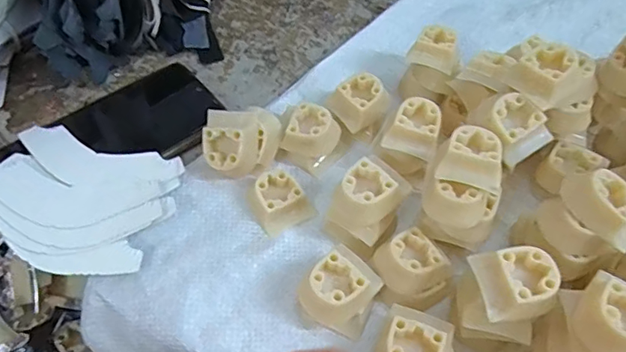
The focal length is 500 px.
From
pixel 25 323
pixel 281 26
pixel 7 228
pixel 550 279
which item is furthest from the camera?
pixel 281 26

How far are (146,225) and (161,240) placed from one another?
0.047ft

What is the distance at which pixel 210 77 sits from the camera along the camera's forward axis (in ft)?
1.382

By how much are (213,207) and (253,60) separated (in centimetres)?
15.2

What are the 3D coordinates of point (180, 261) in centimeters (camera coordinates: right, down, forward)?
(-8.7, 5.5, 32.3)

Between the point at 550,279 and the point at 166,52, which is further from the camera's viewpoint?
the point at 166,52

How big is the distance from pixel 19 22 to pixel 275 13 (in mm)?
217

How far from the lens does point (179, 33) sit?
1.408 feet

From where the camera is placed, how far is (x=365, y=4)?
1.580 ft

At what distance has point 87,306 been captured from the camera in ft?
1.040

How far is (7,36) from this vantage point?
1.315 feet

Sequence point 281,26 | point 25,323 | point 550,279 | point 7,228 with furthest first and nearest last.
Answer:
1. point 281,26
2. point 25,323
3. point 7,228
4. point 550,279

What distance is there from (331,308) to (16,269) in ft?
0.883

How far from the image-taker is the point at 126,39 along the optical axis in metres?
0.409

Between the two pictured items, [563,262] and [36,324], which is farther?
[36,324]

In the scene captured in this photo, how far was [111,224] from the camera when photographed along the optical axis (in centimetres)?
32.4

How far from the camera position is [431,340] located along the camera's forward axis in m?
0.275

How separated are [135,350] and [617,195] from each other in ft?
1.004

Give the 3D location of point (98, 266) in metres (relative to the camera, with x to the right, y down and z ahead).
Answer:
(-0.135, 0.057, 0.313)

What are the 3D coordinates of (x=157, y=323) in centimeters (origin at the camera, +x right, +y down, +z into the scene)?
(-9.5, 9.0, 30.2)

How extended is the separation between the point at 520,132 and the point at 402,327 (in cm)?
14.5

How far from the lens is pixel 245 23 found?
0.460 metres

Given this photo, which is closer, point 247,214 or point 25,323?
point 247,214
